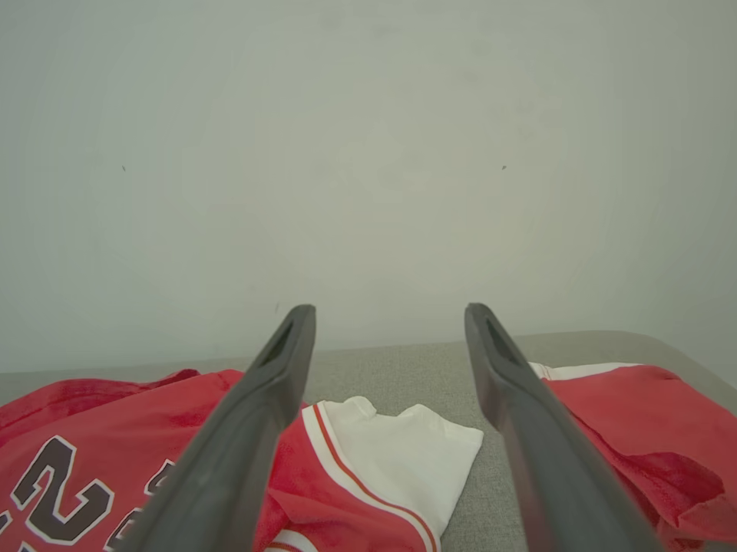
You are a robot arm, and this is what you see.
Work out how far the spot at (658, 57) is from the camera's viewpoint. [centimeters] 47.6
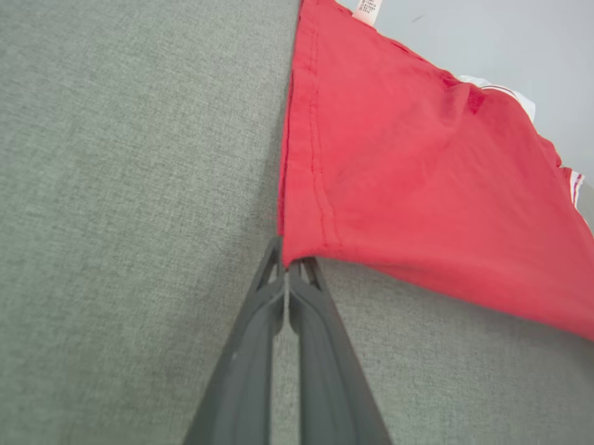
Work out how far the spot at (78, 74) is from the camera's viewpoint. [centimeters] 12.4
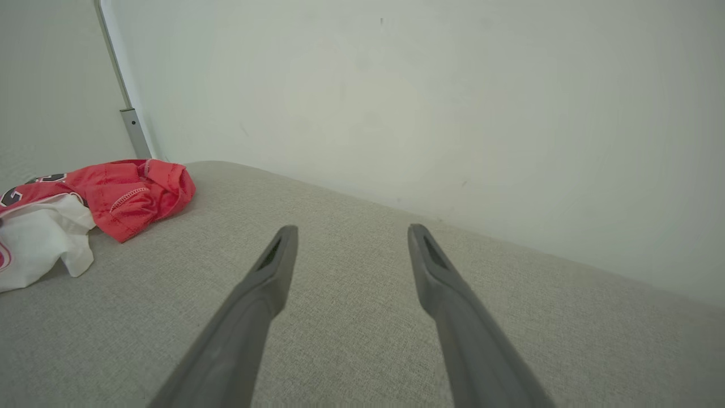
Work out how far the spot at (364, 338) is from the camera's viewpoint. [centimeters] 18.9
